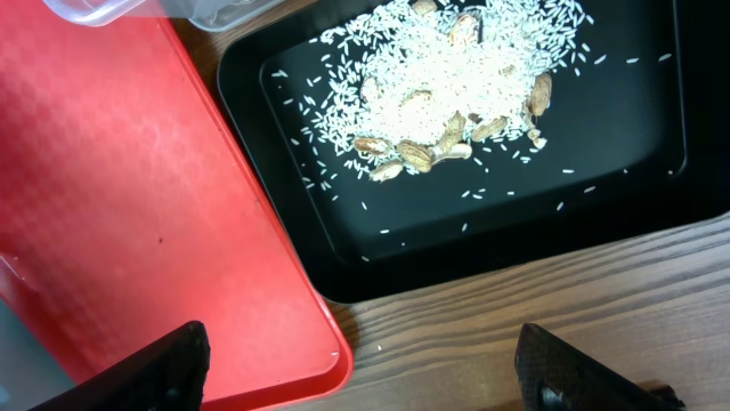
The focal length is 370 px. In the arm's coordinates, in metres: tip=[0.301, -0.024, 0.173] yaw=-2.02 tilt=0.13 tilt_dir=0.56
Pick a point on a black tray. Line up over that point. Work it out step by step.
Black tray: at (632, 119)
Where the gripper would land: (390, 166)
Error right in the image ≈ 0.150 m
Error up in the image ≈ 0.036 m
Image right, in the arm's axes = (cos(yaw), sin(yaw)) = (cos(-2.02), sin(-2.02)) = (-0.434, -0.901)
Image up, in the arm's axes = (-sin(yaw), cos(yaw)) = (0.901, -0.434)
Move = error right × image right + error up × image up = 0.150 × (-0.434, -0.901) + 0.036 × (0.901, -0.434) = (-0.033, -0.151) m
Goal = tip + move = (0.301, -0.024) + (-0.033, -0.151) = (0.268, -0.175) m
Length of the move = √((-0.033)² + (-0.151)²) = 0.155 m
Lined up to begin with (within 0.02 m)? 0.155 ≥ 0.02, so no
